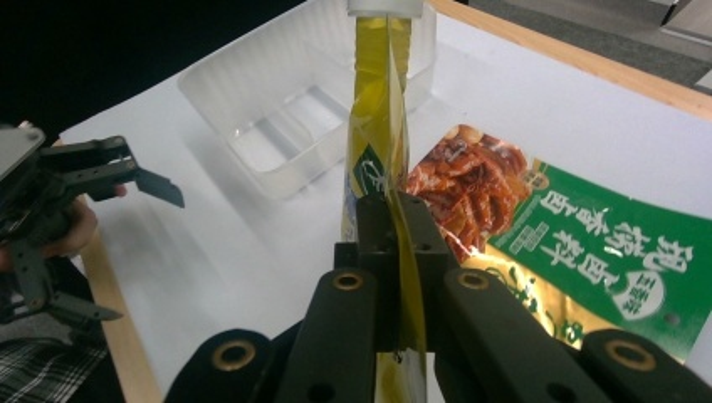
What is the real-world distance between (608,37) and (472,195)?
1492mm

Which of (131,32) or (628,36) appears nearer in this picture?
(131,32)

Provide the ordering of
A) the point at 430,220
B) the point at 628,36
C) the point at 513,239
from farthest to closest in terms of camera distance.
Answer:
1. the point at 628,36
2. the point at 513,239
3. the point at 430,220

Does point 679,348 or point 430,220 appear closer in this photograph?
point 430,220

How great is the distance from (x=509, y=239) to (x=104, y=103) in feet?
4.378

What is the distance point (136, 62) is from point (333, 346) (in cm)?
139.9

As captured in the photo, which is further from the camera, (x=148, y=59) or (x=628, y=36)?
(x=628, y=36)

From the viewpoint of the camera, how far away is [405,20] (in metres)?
0.111

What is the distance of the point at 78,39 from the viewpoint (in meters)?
1.030

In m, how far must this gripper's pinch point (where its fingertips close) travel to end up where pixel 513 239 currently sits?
0.206

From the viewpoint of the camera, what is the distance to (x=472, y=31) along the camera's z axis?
1.529 feet

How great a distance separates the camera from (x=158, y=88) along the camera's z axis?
1.677ft

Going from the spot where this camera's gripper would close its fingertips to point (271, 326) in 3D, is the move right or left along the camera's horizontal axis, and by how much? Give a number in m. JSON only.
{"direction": "left", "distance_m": 0.076}

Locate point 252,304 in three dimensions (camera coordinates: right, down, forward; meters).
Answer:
(-0.085, 0.086, 0.303)

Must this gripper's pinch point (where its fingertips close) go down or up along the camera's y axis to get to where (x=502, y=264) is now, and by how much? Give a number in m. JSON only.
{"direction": "down", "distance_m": 0.041}

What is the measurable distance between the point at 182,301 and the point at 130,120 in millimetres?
293

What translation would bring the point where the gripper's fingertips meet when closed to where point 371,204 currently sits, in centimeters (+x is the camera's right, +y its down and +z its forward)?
(-0.4, -0.6, -0.6)

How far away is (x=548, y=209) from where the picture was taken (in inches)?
11.50

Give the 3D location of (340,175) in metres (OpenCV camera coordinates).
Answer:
(-0.015, -0.025, 0.364)

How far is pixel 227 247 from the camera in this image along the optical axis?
0.339 meters

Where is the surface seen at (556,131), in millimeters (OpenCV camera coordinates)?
(195, -67, 351)

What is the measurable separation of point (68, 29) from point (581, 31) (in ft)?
5.720

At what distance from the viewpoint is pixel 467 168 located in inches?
12.99

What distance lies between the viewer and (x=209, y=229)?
0.354 metres

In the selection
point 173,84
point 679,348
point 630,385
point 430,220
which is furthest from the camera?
point 173,84

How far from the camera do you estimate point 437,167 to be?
1.117 ft

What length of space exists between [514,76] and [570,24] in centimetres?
137.3
